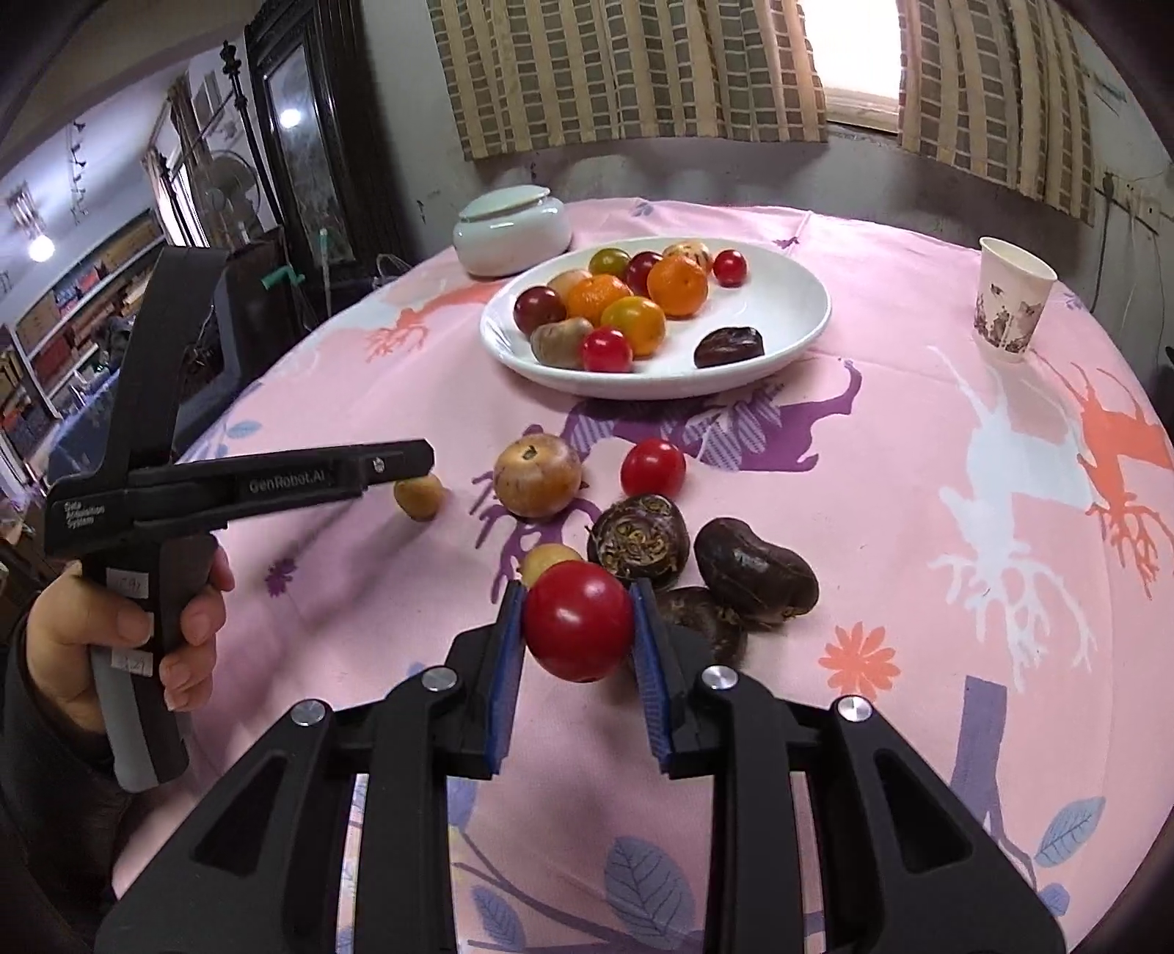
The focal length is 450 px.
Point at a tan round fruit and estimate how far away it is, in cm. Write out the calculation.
Position in the image: (538, 475)
Endpoints: (507, 510), (566, 443)
Apparent span = √((566 - 507)² + (510 - 443)²) = 89 px
True span ≈ 4.1 cm
Distance from the camera = focal length × true span / apparent span = 450 × 4.1 / 89 = 20.7 cm
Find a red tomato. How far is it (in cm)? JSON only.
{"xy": [578, 621], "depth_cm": 10.1}
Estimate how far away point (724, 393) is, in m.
0.26
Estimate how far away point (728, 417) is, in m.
0.24
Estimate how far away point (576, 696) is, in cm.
15.3
